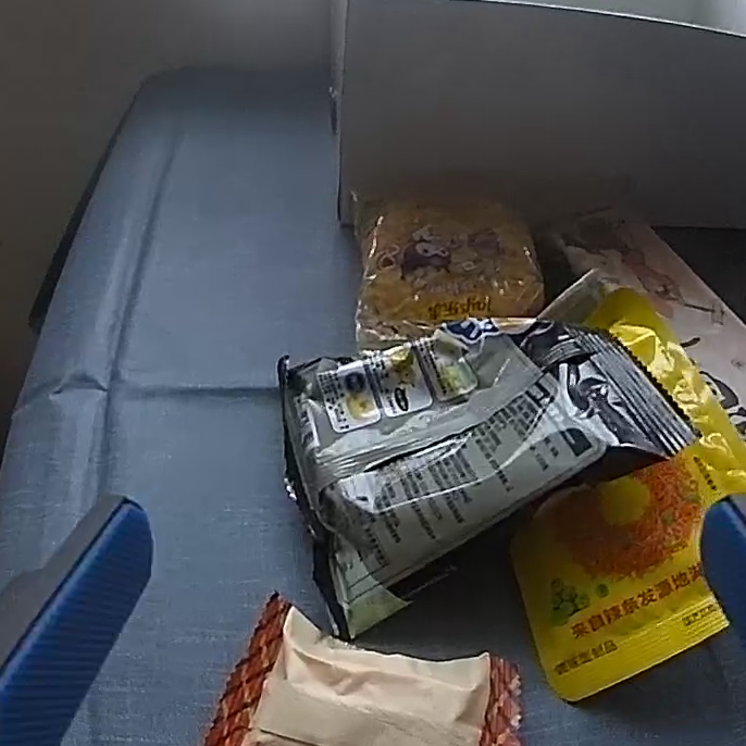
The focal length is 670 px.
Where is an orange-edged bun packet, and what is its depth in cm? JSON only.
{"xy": [361, 734], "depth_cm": 15.0}
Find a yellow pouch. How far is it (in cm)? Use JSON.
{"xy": [644, 566], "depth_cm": 19.1}
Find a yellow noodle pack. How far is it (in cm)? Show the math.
Position in the image: (448, 272)
Edge pixels: (361, 275), (535, 251)
Span in the image = sqrt((535 - 361)**2 + (275 - 251)**2) = 176 px
Physical span ~ 7.7 cm
Distance = focal length * physical span / span in the image = 670 * 7.7 / 176 = 29.3 cm
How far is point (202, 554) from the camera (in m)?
0.200
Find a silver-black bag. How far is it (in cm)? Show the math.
Position in the image: (464, 440)
Edge pixels: (300, 509), (605, 335)
Span in the image = sqrt((605 - 300)**2 + (509 - 335)**2) = 351 px
Physical span ~ 11.8 cm
Distance = focal length * physical span / span in the image = 670 * 11.8 / 351 = 22.5 cm
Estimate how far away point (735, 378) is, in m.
0.250
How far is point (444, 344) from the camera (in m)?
0.238
